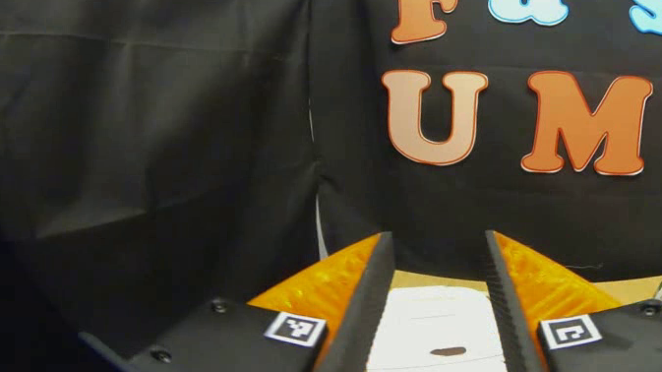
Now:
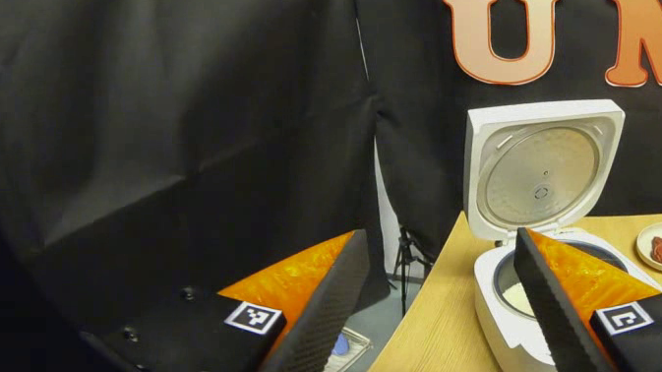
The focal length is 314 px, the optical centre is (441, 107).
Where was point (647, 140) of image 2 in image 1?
[564, 219]
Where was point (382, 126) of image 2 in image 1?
[323, 188]
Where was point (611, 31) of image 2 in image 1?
[530, 120]
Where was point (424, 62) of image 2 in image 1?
[365, 134]
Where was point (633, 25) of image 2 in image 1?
[552, 115]
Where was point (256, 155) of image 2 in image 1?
[206, 204]
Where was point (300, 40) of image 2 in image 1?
[253, 109]
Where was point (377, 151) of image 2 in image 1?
[318, 209]
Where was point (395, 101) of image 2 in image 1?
[335, 168]
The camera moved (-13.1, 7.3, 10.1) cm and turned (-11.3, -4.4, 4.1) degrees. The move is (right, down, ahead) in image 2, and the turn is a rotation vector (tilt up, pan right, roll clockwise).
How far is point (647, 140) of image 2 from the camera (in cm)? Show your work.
Match in image 1: (564, 219)
Lens distortion: too large to triangulate
Estimated depth ~ 72.6 cm
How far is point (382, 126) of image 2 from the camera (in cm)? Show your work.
Match in image 1: (323, 188)
Lens distortion: too large to triangulate
Estimated depth ~ 101.0 cm
